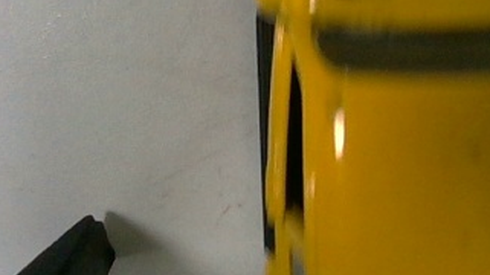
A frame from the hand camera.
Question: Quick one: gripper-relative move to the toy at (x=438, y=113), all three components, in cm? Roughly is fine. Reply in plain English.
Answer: Looks like 1 centimetre to the right, 3 centimetres up and 2 centimetres back.

